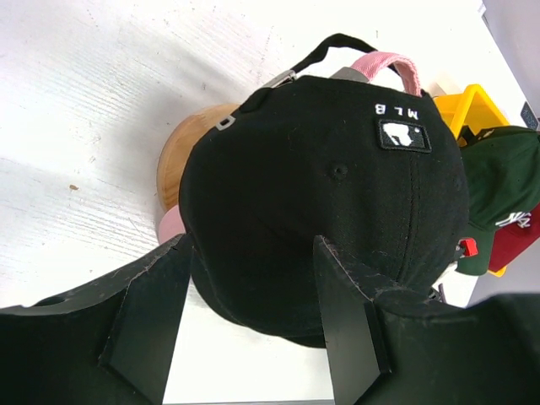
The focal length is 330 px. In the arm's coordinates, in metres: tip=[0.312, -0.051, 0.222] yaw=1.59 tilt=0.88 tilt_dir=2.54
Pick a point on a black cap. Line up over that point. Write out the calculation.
Black cap: at (349, 162)
Going straight down, the gripper lands at: (221, 228)
Gap right in the image ≈ 0.043 m
Gap up in the image ≈ 0.034 m
Image right, in the arm's axes = (cos(yaw), sin(yaw)) = (cos(1.59), sin(1.59)) = (-0.019, 1.000)
Image up, in the arm's axes = (-sin(yaw), cos(yaw)) = (-1.000, -0.019)
Move = gap right × image right + gap up × image up = 0.043 × (-0.019, 1.000) + 0.034 × (-1.000, -0.019) = (-0.035, 0.042) m
Target = tip + move = (0.312, -0.051) + (-0.035, 0.042) = (0.277, -0.009) m
Length of the move = √((-0.035)² + 0.042²) = 0.055 m
Already lined up (within 0.02 m)? 0.055 ≥ 0.02, so no
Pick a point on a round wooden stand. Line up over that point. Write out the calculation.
Round wooden stand: at (196, 126)
Going straight down, the gripper lands at: (221, 228)
Gap right in the image ≈ 0.053 m (as if seen from straight overhead; perspective puts the point's pixel left of the landing spot)
Gap up in the image ≈ 0.056 m
Image right, in the arm's axes = (cos(yaw), sin(yaw)) = (cos(1.59), sin(1.59)) = (-0.019, 1.000)
Image up, in the arm's axes = (-sin(yaw), cos(yaw)) = (-1.000, -0.019)
Move = gap right × image right + gap up × image up = 0.053 × (-0.019, 1.000) + 0.056 × (-1.000, -0.019) = (-0.057, 0.052) m
Target = tip + move = (0.312, -0.051) + (-0.057, 0.052) = (0.255, 0.001) m
Length of the move = √((-0.057)² + 0.052²) = 0.077 m
Already lined up (within 0.02 m)? 0.077 ≥ 0.02, so no
